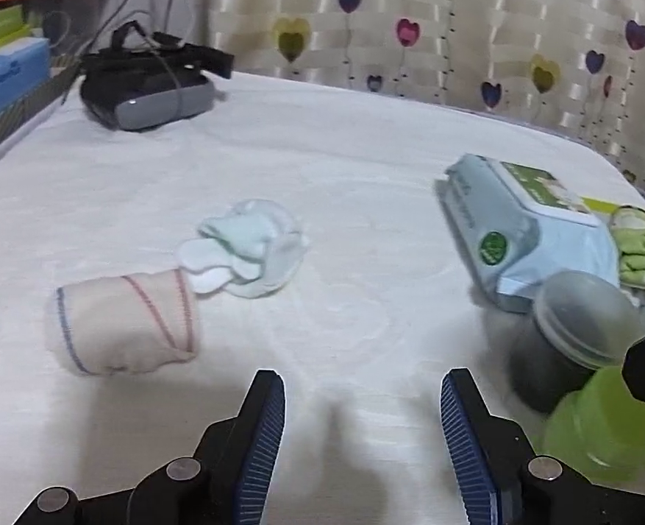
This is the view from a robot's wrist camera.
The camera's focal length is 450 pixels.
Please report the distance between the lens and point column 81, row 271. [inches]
10.5in.
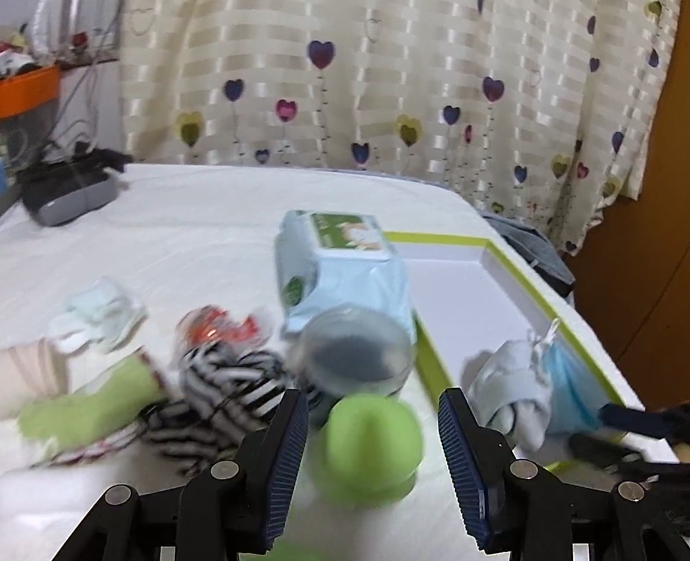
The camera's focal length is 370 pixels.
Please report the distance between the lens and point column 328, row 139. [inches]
30.7in.
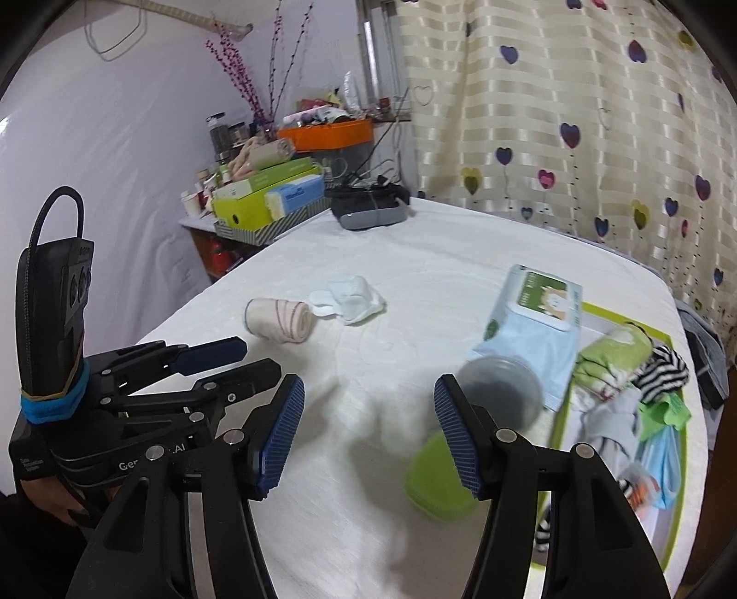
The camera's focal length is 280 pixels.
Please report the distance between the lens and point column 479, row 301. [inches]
13.3in.
